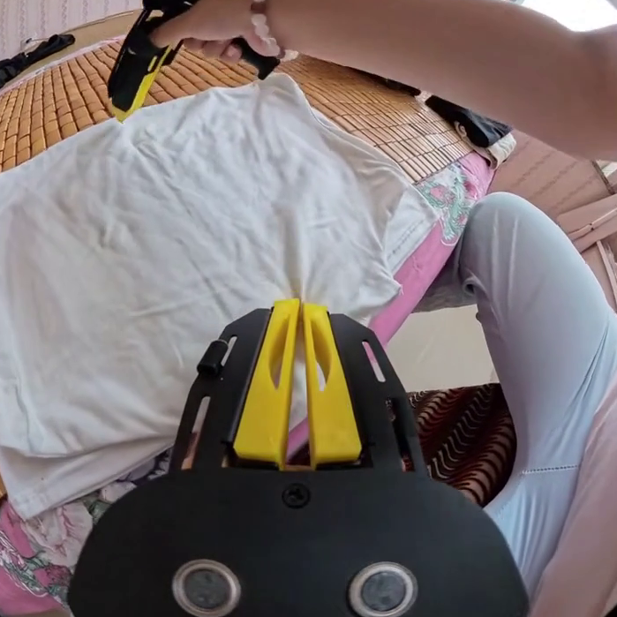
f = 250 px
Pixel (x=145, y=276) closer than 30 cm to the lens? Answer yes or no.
yes
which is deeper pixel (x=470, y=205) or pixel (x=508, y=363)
Pixel (x=470, y=205) is further away.
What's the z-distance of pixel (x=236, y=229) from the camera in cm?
20.3 cm or so.
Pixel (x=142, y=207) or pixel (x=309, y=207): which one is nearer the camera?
That's pixel (x=142, y=207).
